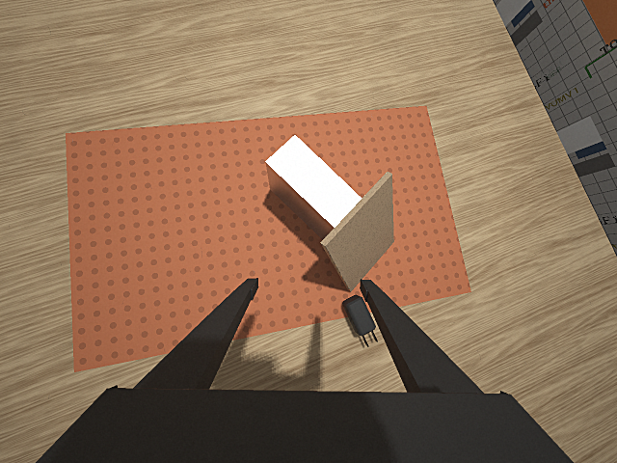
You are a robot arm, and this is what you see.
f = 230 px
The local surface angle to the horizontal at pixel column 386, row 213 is 56°.
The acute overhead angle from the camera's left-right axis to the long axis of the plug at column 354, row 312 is 65°.
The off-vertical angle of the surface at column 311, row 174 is 90°.
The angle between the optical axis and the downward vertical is 10°.
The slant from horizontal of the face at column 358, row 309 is 0°.
